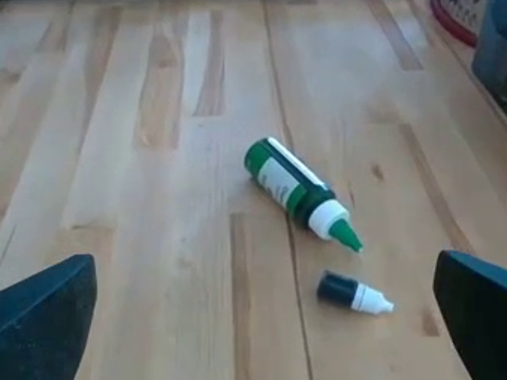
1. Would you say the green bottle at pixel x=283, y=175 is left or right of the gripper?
right
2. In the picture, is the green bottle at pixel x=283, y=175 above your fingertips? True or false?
true
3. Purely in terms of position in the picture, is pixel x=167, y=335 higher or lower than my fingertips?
lower
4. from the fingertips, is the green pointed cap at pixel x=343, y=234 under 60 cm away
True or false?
true
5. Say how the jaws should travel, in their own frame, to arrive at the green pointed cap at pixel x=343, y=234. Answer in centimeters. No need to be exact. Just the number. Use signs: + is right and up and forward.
(7, -9, 21)
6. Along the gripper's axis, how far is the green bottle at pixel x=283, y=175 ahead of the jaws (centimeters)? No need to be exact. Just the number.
25
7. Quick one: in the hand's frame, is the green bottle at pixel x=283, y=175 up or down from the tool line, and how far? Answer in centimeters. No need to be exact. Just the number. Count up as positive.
-6
